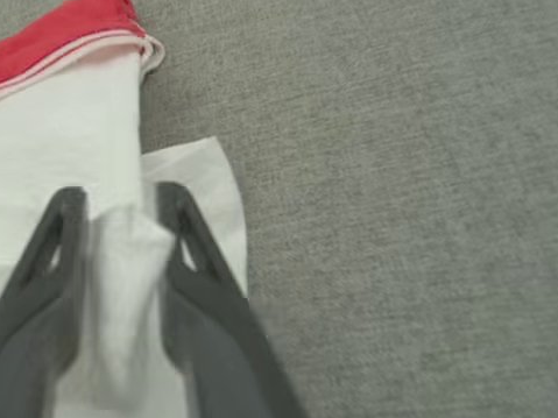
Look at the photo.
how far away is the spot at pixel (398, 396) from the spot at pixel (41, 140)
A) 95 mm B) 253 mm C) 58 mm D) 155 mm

A

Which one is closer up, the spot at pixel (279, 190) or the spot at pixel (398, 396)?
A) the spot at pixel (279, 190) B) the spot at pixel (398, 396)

B

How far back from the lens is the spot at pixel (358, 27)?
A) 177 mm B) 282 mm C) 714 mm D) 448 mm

A

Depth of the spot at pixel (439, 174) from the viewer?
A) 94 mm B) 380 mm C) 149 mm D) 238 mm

C

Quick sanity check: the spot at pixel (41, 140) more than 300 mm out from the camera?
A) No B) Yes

A

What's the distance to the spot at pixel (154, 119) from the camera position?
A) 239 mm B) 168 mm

B

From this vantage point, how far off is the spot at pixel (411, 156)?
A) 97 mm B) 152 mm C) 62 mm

B

